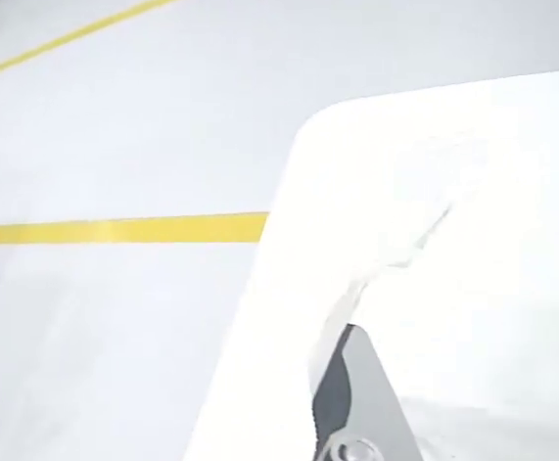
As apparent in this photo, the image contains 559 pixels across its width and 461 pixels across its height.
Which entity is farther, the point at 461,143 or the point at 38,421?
the point at 38,421

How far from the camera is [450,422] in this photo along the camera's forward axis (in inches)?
14.44

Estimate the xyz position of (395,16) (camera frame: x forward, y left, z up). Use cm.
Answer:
(169.3, -33.4, 64.2)

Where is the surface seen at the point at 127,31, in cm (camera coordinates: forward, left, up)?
(233.8, 72.3, 97.7)

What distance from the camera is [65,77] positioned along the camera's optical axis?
2325 mm

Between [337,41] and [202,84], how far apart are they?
0.47 metres

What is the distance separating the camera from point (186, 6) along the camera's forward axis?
7.370ft

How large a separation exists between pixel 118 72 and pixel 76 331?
131.6 centimetres

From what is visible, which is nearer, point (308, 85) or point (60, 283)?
point (60, 283)

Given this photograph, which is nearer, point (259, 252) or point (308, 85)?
point (259, 252)

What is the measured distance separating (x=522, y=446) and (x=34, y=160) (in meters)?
2.10

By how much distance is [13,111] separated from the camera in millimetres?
2346

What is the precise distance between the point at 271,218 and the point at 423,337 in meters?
0.20

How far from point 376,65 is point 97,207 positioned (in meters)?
0.97

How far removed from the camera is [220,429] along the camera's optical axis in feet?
1.32

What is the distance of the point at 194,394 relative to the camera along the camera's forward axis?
1.07 metres

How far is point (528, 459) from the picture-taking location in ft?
1.12

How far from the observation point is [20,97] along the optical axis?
2.40 metres

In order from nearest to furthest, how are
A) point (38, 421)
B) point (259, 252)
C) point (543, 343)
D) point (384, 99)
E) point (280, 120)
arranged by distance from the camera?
point (543, 343) < point (259, 252) < point (384, 99) < point (38, 421) < point (280, 120)

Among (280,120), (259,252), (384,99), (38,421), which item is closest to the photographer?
(259,252)

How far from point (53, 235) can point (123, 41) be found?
1.15 meters

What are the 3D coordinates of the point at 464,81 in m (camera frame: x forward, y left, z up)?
(1.440, -0.451, 0.368)

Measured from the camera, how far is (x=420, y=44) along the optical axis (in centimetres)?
158.0
